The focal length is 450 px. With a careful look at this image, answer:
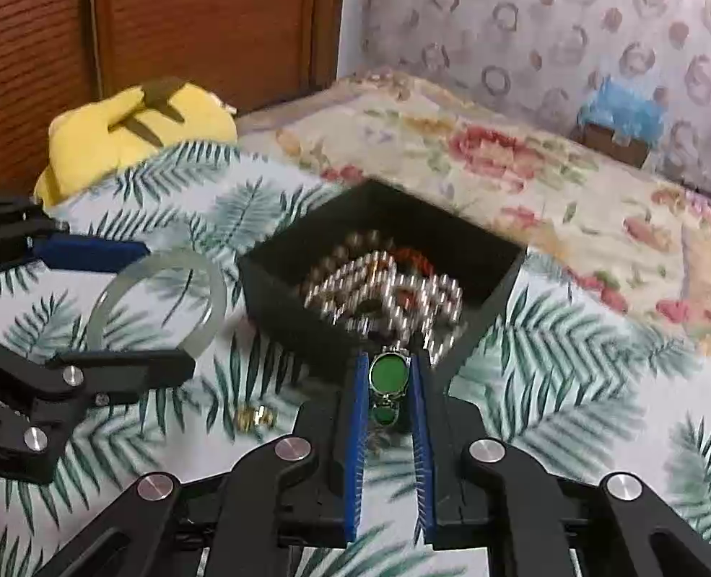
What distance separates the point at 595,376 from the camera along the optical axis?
261 millimetres

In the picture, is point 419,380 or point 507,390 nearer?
point 419,380

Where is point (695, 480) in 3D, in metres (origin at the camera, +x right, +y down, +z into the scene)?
(0.206, 0.126, 0.198)

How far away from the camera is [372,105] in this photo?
1.209 metres

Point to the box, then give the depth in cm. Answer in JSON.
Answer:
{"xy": [283, 302], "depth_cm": 23.5}

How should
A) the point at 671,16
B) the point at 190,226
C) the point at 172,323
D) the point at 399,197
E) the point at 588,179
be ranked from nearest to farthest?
the point at 172,323 < the point at 399,197 < the point at 190,226 < the point at 588,179 < the point at 671,16

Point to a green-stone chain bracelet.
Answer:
[387,374]

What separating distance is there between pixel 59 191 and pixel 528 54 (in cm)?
191.7

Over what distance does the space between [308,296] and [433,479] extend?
0.712ft

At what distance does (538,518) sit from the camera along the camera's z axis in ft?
0.203

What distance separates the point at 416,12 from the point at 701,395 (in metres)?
2.152

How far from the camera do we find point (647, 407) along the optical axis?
24.0cm

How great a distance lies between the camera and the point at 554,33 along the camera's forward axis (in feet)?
5.191

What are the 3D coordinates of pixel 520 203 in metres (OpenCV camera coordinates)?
(0.367, -0.187, 0.936)

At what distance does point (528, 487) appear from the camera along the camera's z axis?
2.72 inches

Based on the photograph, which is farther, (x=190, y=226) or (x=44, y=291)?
(x=190, y=226)

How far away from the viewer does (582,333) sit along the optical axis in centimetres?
28.6

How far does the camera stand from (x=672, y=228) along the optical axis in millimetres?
918

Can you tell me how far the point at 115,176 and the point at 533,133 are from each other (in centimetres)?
118.8
